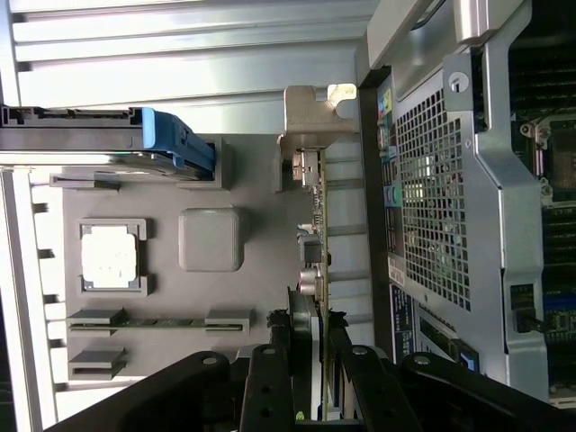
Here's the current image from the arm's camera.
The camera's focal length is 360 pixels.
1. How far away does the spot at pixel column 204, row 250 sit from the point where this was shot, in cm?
I'd say 16 cm.
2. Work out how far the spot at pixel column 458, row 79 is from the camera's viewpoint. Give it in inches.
6 in.
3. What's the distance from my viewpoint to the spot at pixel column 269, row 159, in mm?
It's roughly 298 mm from the lens.
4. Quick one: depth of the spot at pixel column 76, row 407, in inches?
12 in or so.
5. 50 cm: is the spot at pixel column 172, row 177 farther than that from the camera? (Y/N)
N
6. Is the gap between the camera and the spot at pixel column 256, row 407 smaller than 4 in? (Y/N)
Y
